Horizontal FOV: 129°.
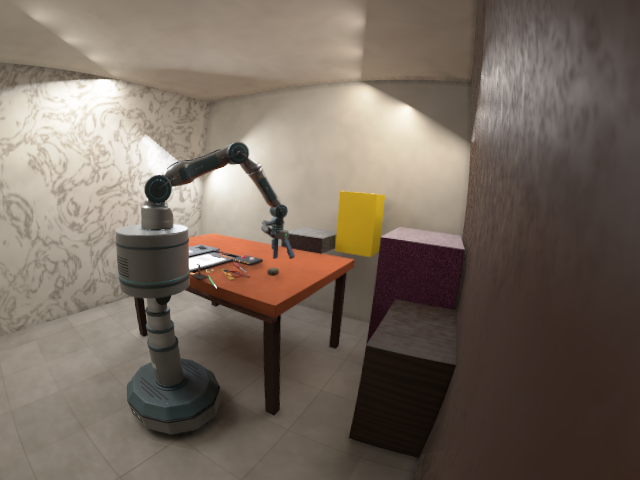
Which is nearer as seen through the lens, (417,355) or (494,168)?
(494,168)

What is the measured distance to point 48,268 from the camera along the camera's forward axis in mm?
1680

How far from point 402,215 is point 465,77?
4.282 ft

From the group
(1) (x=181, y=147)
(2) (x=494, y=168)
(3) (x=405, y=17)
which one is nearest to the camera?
(2) (x=494, y=168)

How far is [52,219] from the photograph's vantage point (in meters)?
1.684

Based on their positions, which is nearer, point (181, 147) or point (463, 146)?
point (463, 146)

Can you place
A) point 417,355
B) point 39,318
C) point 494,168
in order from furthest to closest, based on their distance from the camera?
point 39,318
point 417,355
point 494,168

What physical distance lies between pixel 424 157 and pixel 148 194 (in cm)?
201.8

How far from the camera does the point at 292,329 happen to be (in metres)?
2.378

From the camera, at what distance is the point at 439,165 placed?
2.134m

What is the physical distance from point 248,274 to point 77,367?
1.455m

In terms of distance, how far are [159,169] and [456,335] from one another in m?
3.086

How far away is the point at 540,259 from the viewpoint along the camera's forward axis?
1.029 ft

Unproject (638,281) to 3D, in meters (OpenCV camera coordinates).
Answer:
(0.208, 0.027, 0.099)

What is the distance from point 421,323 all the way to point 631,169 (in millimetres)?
1320

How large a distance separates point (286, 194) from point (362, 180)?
79.7cm

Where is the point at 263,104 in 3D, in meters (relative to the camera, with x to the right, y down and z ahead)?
(-0.609, -1.462, 2.788)

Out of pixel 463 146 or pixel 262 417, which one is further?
pixel 463 146

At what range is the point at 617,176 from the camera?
0.433ft

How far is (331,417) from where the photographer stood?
1.367m

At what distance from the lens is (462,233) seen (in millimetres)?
2126

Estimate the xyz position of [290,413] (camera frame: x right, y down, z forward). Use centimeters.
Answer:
(-16.4, 96.7, 137.7)

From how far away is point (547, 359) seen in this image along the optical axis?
22.1 centimetres
